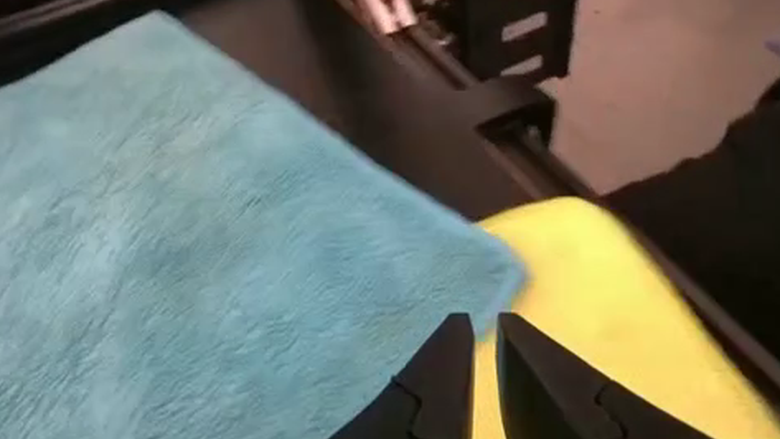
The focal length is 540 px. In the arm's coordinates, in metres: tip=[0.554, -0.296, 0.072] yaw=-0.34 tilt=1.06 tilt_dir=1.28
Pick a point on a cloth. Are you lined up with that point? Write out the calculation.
Cloth: pixel (599, 299)
Spot straight below the gripper: (491, 436)
Gap right in the image ≈ 0.037 m
Gap up in the image ≈ 0.043 m
Image right, in the arm's axes = (cos(yaw), sin(yaw)) = (cos(-0.34), sin(-0.34)) = (0.943, -0.333)
Image up, in the arm's axes = (-sin(yaw), cos(yaw)) = (0.333, 0.943)
Move = gap right * image right + gap up * image up = 0.037 * (0.943, -0.333) + 0.043 * (0.333, 0.943) = (0.049, 0.028) m
New position = tip + move = (0.554, -0.296) + (0.049, 0.028) = (0.603, -0.268) m
Distance to move = sqrt(0.049^2 + 0.028^2) = 0.056 m
Lined up (within 0.02 m)? 0.056 >= 0.02, so no
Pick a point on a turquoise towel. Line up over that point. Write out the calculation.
Turquoise towel: pixel (185, 278)
Spot straight below the gripper: (491, 436)
Gap right in the image ≈ -0.107 m
Gap up in the image ≈ 0.061 m
Image right, in the arm's axes = (cos(yaw), sin(yaw)) = (cos(-0.34), sin(-0.34)) = (0.943, -0.333)
Image up, in the arm's axes = (-sin(yaw), cos(yaw)) = (0.333, 0.943)
Move = gap right * image right + gap up * image up = -0.107 * (0.943, -0.333) + 0.061 * (0.333, 0.943) = (-0.081, 0.093) m
New position = tip + move = (0.554, -0.296) + (-0.081, 0.093) = (0.473, -0.203) m
Distance to move = sqrt((-0.081)^2 + 0.093^2) = 0.123 m
Lined up already (within 0.02 m)? 0.123 >= 0.02, so no
